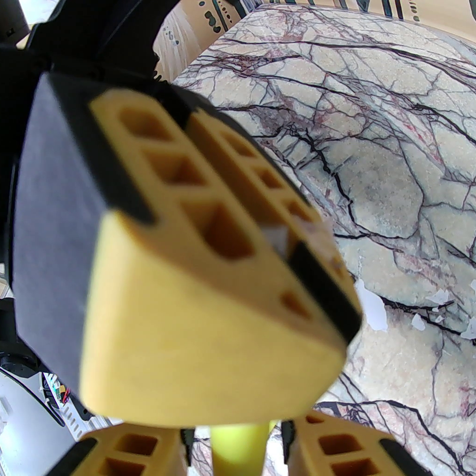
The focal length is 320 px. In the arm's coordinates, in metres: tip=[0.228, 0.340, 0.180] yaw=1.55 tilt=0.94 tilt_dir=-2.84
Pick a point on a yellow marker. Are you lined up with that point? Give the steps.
Yellow marker: pixel (237, 445)
Spot straight below the gripper: (246, 396)
Offset right in the picture ≈ 0.000 m
Offset up in the picture ≈ -0.015 m
Picture right, in the arm's axes = (cos(yaw), sin(yaw)) = (cos(1.55), sin(1.55)) = (0.021, 1.000)
Picture up, in the arm's axes = (-sin(yaw), cos(yaw)) = (-1.000, 0.021)
Move = offset right × picture right + offset up × picture up = 0.000 × (0.021, 1.000) + (-0.015) × (-1.000, 0.021) = (0.015, 0.000) m
Target = tip + move = (0.228, 0.340) + (0.015, 0.000) = (0.243, 0.340) m
Length of the move = √(0.015² + 0.000²) = 0.015 m
Lined up (within 0.02 m)? 0.015 < 0.02, so yes
